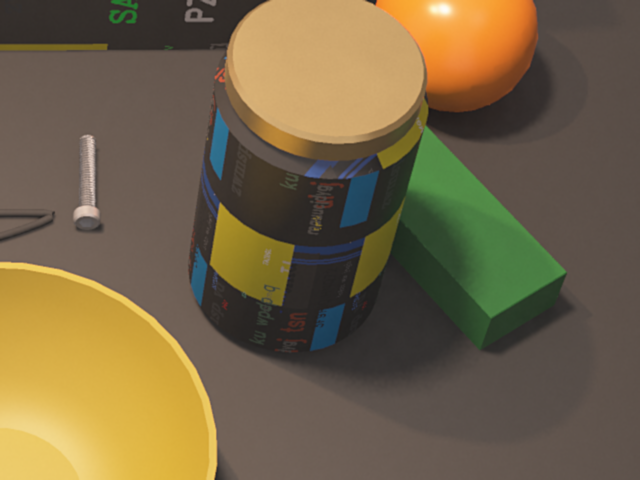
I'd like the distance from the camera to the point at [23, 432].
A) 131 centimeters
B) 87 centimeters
B

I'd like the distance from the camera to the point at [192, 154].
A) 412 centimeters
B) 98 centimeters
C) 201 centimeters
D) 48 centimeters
B

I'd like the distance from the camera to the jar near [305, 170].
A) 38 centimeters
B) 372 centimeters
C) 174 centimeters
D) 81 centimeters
D

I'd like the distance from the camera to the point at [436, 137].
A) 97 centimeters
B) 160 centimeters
A

